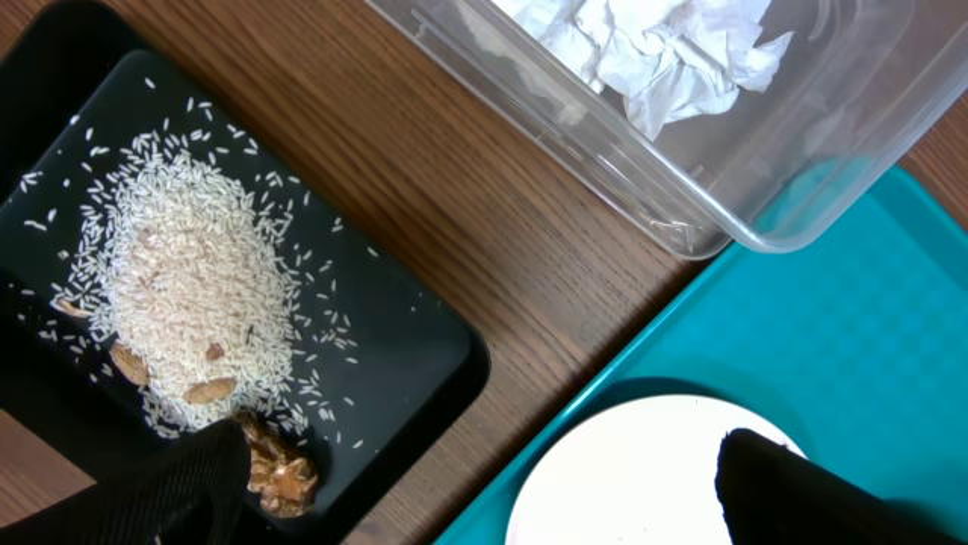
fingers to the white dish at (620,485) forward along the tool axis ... 137 millimeters
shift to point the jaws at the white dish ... 81 millimeters right; 169 millimeters down
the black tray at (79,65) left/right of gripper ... left
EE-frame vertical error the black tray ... 58 millimeters up
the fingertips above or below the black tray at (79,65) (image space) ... below
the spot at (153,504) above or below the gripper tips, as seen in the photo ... below
